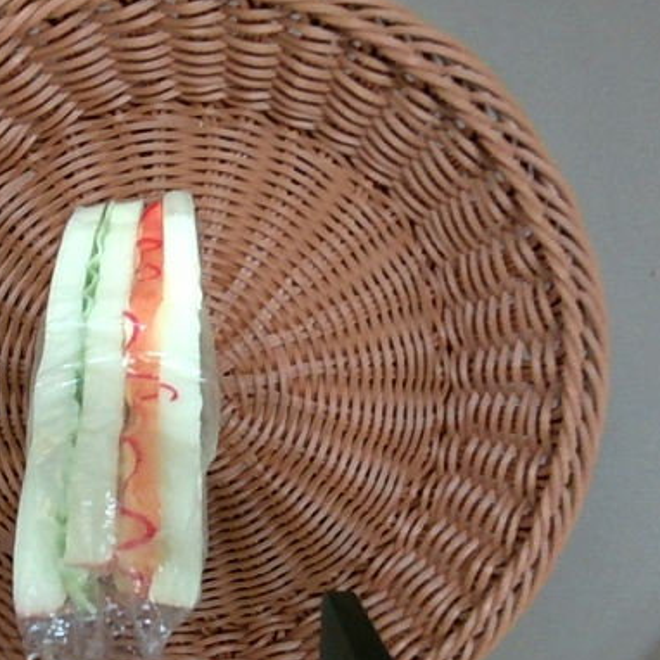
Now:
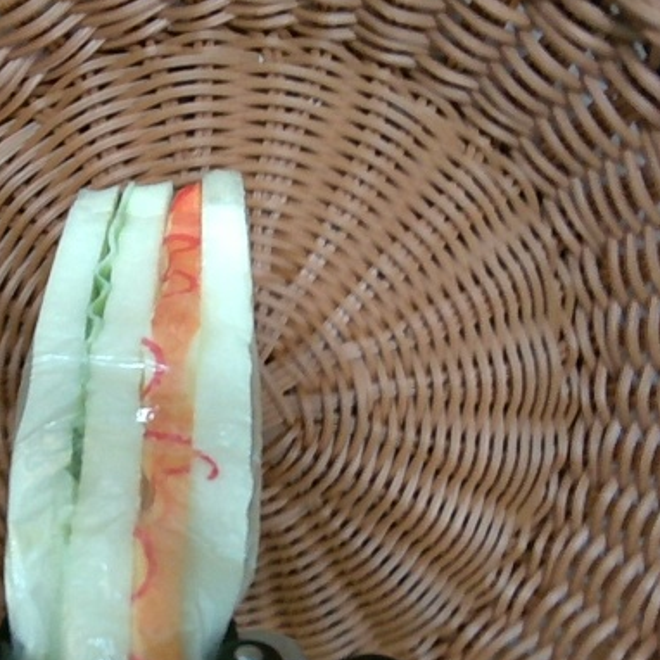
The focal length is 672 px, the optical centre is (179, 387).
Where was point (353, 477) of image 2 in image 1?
[279, 439]
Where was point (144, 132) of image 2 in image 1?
[114, 178]
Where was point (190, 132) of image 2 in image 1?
[149, 177]
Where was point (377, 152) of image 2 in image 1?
[289, 192]
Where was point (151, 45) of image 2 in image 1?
[119, 114]
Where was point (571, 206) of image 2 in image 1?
[432, 231]
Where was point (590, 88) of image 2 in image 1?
[432, 148]
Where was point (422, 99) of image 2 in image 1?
[322, 153]
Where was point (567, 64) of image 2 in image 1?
[416, 132]
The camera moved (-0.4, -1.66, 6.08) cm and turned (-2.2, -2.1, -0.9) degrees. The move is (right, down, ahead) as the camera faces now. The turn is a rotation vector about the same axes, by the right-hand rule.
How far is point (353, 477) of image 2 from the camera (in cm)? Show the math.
Match in image 1: (279, 439)
Lens distortion: small
Without the rotation = (279, 439) rotated by (2.2, 2.1, 0.9) degrees = (303, 415)
Disparity in y = 415 - 477 = -62 px
Pixels from centre = 415 - 387 = 28 px
Depth = (focal length · move down - pixels from centre · move ahead) / disparity = (672 · (-1.66) - 28 · 6.08) / (-62) = (-1115.52 - 170.24) / (-62) = -1285.76 / (-62) = 20.7 cm
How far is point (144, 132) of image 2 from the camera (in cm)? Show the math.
Match in image 1: (114, 178)
Lens distortion: small
Without the rotation = (114, 178) rotated by (2.2, 2.1, 0.9) degrees = (142, 149)
Disparity in y = 149 - 132 = 17 px
Pixels from centre = 149 - 387 = -238 px
Depth = (focal length · move down - pixels from centre · move ahead) / disparity = (672 · (-1.66) - (-238) · 6.08) / 17 = (-1115.52 - (-1447.04)) / 17 = 331.52 / 17 = 19.5 cm
